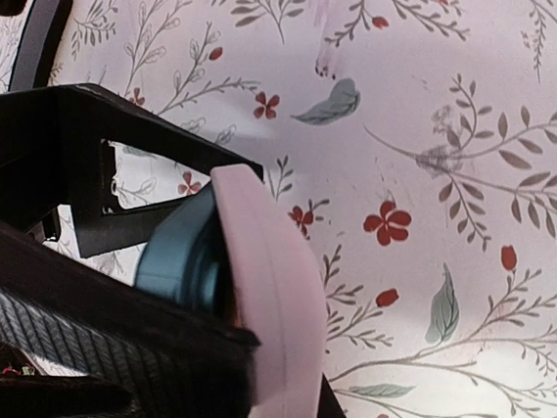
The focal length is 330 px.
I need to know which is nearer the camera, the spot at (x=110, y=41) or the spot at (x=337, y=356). the spot at (x=337, y=356)
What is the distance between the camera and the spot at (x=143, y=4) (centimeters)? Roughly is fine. about 16 cm
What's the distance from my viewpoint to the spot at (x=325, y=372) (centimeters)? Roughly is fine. about 14 cm
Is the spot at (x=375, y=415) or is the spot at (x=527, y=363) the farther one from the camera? the spot at (x=375, y=415)
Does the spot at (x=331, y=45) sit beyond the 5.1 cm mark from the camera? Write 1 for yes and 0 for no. 1
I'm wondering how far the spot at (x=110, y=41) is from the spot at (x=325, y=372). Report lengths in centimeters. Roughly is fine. about 22 cm
